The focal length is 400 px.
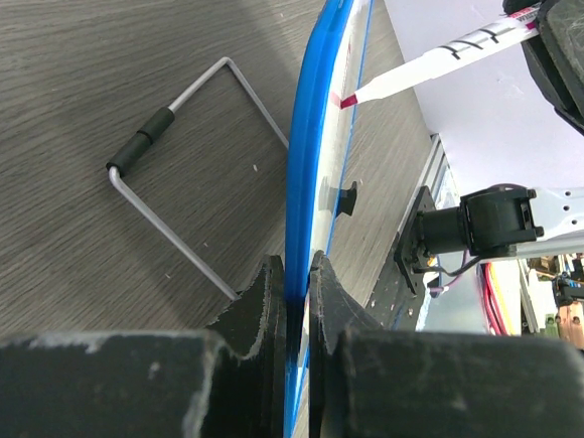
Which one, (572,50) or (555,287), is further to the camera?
(555,287)

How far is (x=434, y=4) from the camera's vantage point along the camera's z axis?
2.163 ft

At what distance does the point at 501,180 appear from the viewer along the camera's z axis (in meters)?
0.784

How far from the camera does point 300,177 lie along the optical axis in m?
0.097

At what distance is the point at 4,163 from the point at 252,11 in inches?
9.40

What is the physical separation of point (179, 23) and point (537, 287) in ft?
5.227

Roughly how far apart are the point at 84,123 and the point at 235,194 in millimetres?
106

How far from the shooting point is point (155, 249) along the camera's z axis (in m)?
0.216

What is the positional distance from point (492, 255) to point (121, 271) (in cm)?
44.7

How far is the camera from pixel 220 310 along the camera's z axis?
24.7cm

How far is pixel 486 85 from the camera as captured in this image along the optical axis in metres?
0.694

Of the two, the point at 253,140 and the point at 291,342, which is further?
the point at 253,140

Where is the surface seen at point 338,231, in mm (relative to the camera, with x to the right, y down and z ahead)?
(47, 12, 393)

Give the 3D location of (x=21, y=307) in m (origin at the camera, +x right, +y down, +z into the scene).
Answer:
(-0.109, 0.036, 0.161)

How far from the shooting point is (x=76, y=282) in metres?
0.180

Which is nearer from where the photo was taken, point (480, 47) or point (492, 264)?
point (480, 47)

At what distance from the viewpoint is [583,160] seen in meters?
0.697

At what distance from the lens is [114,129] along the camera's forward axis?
0.681 feet

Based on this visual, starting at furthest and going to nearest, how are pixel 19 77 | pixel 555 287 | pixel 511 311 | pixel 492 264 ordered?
pixel 555 287 > pixel 511 311 > pixel 492 264 > pixel 19 77

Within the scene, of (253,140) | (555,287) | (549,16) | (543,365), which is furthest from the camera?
(555,287)

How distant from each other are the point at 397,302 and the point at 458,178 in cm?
44.9

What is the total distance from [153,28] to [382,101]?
15.56 inches

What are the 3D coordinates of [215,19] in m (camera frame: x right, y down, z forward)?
(-0.056, -0.146, 0.288)
